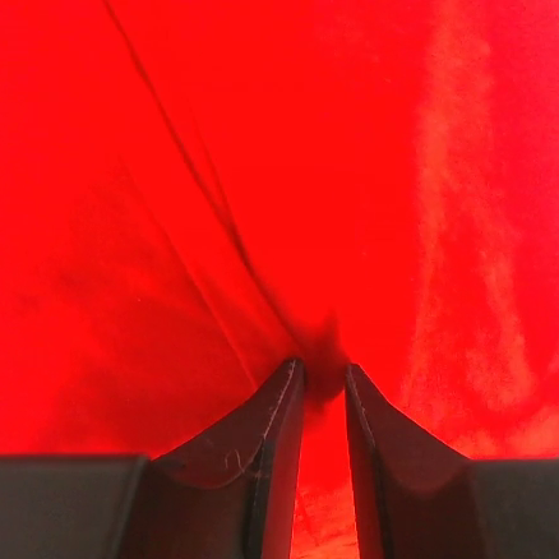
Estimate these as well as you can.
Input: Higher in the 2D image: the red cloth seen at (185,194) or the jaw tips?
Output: In the 2D image, the red cloth seen at (185,194) appears higher than the jaw tips.
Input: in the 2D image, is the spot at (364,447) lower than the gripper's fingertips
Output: Yes.
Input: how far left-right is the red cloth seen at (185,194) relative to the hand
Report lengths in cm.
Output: Estimate: 3.1cm to the left.
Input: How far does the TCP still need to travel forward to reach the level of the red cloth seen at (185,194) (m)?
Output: 0.012m forward.
